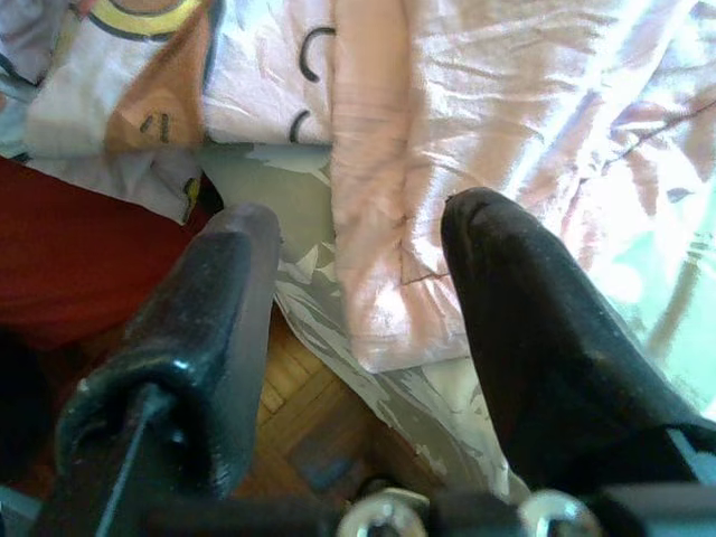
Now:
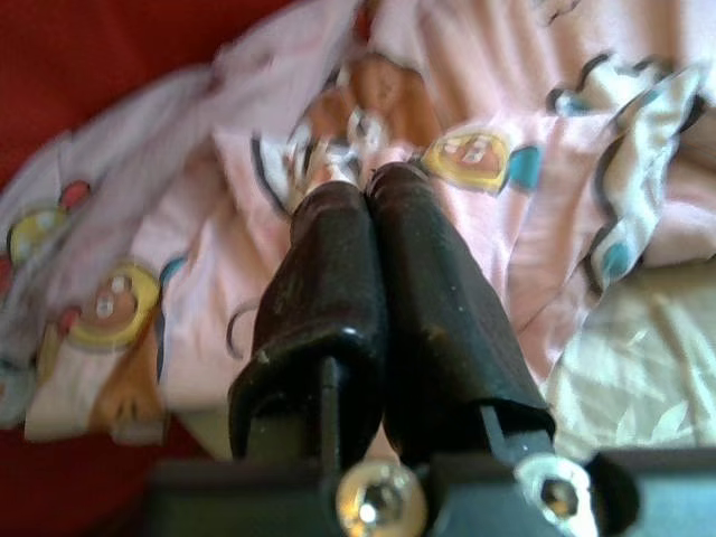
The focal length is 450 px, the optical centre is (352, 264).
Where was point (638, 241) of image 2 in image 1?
out of view
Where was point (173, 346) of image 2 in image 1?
[229, 48]
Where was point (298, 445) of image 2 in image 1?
on the gripper
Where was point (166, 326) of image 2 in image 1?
[223, 19]
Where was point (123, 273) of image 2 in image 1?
out of view
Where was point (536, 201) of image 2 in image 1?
out of view
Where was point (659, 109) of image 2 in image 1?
out of view
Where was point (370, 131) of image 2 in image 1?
out of view
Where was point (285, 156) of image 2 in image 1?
out of view
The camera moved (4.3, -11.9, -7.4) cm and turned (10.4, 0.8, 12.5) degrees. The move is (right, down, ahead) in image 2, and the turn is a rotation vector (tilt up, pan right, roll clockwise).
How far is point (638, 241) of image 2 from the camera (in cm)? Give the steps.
Match in image 1: out of view, so can't triangulate
Estimated depth ≈ 32.0 cm
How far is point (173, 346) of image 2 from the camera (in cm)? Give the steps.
Match in image 1: (229, 48)
Lens distortion: small
With the camera's turn undone = (229, 48) rotated by (-10.4, -0.8, -12.5) degrees = (197, 170)
Parallax in y = 170 − 346 = -176 px
Pixels from centre = 170 − 264 = -94 px
Depth = (focal length × move down − pixels from centre × move ahead) / parallax = (450 × (-11.9) − (-94) × (-7.4)) / (-176) = (-5355 − 695.6) / (-176) = -6050.6 / (-176) = 34.4 cm
